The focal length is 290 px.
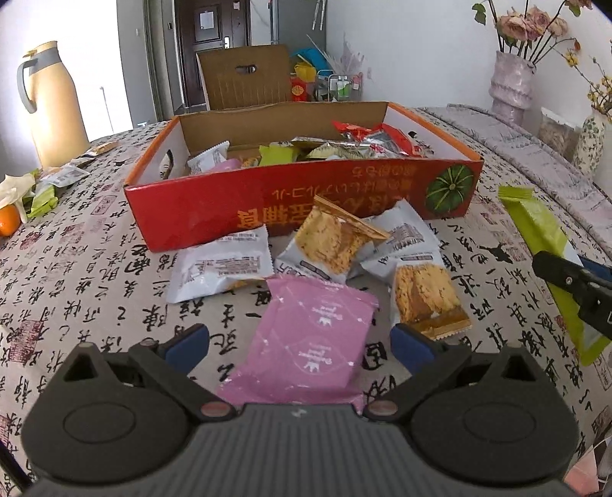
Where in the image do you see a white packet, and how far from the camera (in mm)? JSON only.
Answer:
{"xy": [222, 267], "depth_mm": 199}

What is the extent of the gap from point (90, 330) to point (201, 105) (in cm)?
442.8

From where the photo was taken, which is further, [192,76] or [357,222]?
[192,76]

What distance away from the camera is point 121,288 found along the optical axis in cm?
20.3

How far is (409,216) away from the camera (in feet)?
0.72

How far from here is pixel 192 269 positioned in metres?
0.20

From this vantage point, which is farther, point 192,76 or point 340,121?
point 192,76

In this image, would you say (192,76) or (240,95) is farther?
(192,76)

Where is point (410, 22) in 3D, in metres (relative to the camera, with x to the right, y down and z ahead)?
(0.566, -1.199, 1.020)

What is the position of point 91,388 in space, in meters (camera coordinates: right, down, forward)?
(-0.055, 0.035, 0.053)

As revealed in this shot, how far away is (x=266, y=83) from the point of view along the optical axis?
3.474ft

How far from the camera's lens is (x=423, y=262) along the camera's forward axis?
17.6 centimetres

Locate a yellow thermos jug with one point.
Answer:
(49, 103)

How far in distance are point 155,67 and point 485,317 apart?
4071mm

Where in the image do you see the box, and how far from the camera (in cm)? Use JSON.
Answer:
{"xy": [290, 206], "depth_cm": 22.8}

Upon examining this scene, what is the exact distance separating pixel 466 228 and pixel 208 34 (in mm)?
4858

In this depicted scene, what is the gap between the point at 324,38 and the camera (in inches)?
92.61

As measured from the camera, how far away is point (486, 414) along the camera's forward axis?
4.8cm

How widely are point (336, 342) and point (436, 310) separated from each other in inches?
2.50

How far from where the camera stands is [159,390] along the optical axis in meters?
0.07

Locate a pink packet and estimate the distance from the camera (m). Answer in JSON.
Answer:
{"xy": [313, 336], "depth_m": 0.151}
